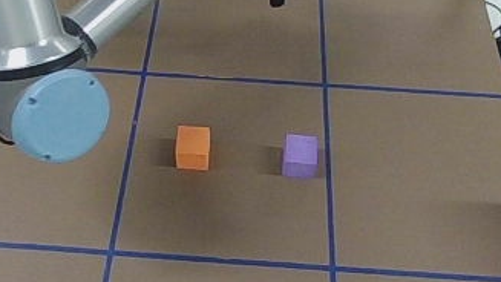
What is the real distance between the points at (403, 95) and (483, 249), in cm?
34.9
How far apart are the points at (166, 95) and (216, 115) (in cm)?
12.1
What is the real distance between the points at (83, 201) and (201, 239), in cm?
23.9
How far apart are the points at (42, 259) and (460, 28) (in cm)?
104.4
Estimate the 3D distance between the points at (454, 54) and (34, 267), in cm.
98.8
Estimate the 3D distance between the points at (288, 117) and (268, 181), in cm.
15.9
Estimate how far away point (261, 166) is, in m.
1.12
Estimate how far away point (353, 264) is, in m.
1.01
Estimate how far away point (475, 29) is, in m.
1.32
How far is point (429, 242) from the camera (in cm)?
103.3
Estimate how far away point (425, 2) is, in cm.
138.7
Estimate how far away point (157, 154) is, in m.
1.13
